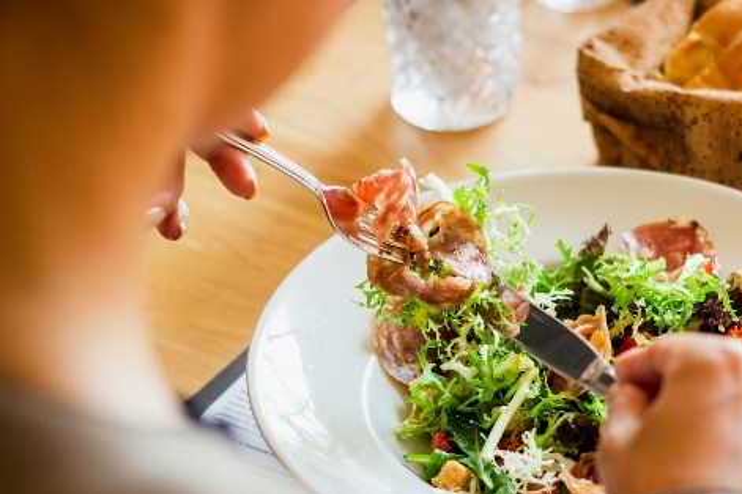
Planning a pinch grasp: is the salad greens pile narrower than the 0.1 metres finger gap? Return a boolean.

false

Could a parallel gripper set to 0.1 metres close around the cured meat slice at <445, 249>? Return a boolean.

true

